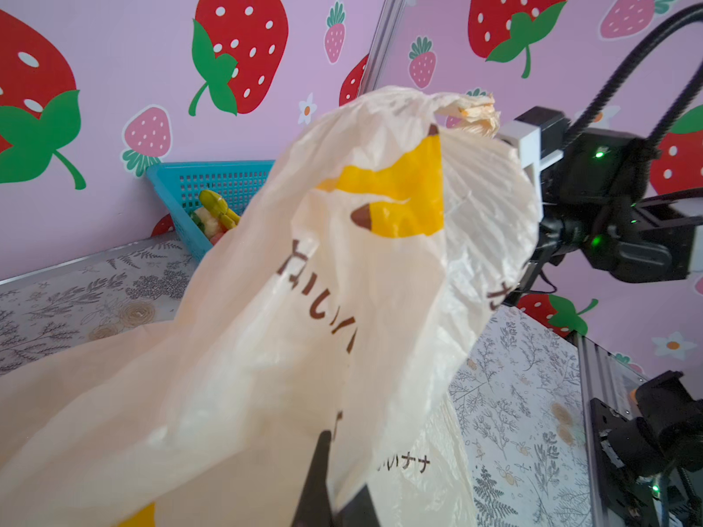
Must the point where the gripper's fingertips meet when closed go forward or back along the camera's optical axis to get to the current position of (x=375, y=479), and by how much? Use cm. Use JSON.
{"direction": "forward", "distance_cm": 2.5}

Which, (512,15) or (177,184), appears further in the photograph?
(512,15)

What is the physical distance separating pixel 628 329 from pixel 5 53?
3.554ft

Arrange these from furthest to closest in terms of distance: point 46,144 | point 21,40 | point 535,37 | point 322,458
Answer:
1. point 535,37
2. point 46,144
3. point 21,40
4. point 322,458

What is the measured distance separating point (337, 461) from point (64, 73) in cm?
46.7

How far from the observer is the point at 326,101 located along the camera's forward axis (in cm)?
71.2

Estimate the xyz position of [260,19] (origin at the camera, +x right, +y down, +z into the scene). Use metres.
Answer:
(-0.147, -0.363, 0.478)

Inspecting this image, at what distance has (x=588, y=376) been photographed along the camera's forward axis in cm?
61.7

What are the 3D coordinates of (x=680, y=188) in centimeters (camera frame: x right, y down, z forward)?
(59.5, -12.7, 57.2)

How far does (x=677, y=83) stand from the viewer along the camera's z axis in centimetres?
53.7

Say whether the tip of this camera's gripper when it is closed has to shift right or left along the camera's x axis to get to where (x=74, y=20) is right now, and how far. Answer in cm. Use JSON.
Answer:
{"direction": "left", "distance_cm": 28.7}

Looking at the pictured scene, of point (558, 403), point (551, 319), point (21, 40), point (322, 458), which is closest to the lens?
point (322, 458)

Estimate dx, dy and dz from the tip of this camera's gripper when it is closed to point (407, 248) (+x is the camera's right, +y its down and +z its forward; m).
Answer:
(0.021, -0.058, -0.011)

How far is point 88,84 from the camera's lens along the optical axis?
0.339m

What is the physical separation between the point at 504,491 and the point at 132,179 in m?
0.652

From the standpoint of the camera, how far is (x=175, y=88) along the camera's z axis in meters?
0.422

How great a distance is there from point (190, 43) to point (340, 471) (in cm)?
52.6

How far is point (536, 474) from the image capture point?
1.328 ft

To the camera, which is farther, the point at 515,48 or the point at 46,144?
the point at 515,48

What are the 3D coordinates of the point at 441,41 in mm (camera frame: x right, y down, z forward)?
(201, -465, 693)

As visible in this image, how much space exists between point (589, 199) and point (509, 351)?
36.0cm

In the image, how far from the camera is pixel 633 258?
0.302 metres

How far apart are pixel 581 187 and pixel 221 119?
522 mm

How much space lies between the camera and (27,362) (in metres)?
0.284

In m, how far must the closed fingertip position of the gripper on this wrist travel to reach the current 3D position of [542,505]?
0.445

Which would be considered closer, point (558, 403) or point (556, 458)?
point (556, 458)

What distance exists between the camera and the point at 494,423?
442mm
